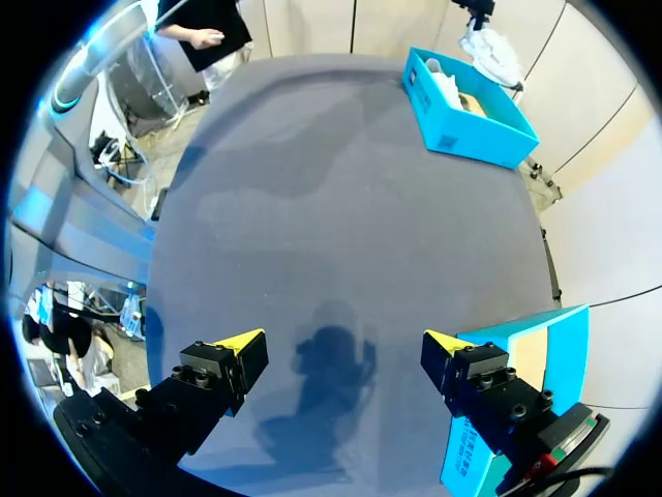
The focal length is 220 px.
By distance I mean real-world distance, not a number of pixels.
Prompt: Say how far the spot at (261,298) is from the spot at (403,124).
Response: about 517 mm

Prompt: What's the straight distance from the spot at (205,270) over to the spot at (390,202)?
Response: about 380 mm

Prompt: I want the one farther from the camera, the spot at (178,179) or the spot at (261,298).
Response: the spot at (178,179)

Prompt: Measure how far the spot at (178,179) and the spot at (283,178) are from each other.
Response: about 300 mm

Prompt: Can you tell how far the spot at (403,124) is from the camera?
Response: about 473 mm

